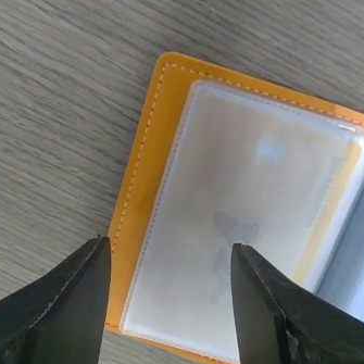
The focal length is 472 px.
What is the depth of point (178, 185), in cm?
16.0
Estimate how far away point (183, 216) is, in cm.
16.3
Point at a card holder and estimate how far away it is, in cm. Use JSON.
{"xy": [363, 211], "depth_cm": 15.0}
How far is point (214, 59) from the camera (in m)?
0.150
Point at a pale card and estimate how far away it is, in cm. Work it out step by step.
Location: (234, 211)
Opposite edges: (209, 358), (289, 103)
Apparent span = sqrt((289 - 209)**2 + (358 - 103)**2) = 267 px
Actual span ~ 9.5 cm
Depth = focal length * actual span / apparent span = 472 * 9.5 / 267 = 16.8 cm
